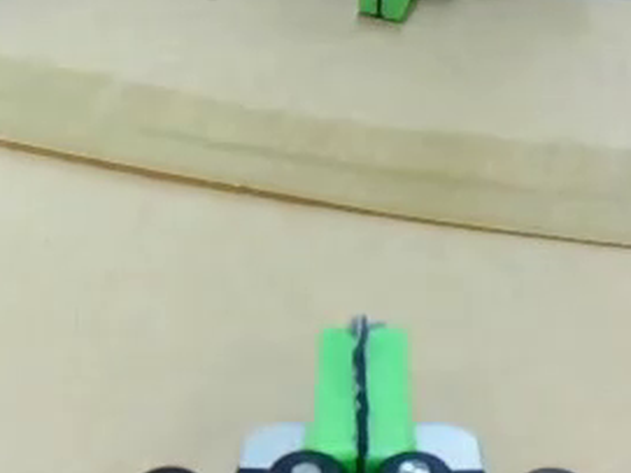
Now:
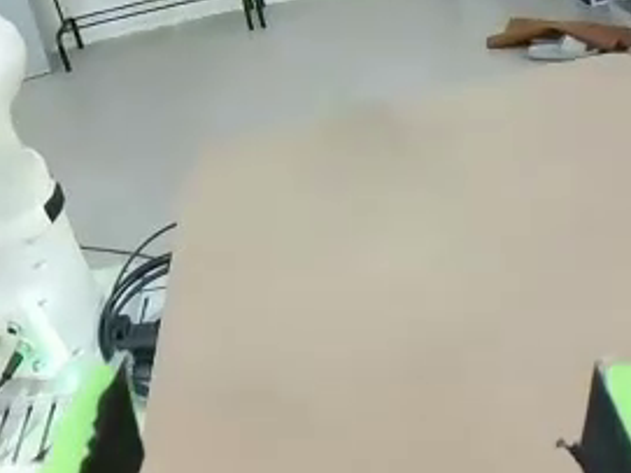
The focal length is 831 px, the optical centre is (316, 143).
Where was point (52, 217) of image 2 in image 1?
out of view
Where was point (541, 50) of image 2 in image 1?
out of view
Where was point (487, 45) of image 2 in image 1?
out of view
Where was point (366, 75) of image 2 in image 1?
out of view
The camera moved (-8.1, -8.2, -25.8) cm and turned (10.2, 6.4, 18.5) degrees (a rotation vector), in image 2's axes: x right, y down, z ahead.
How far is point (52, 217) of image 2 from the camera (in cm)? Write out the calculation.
Same point in image 1: out of view, so can't triangulate
Depth by eye ≈ 88.5 cm
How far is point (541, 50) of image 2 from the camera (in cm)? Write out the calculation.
Same point in image 1: out of view, so can't triangulate
Depth by eye ≈ 325.6 cm
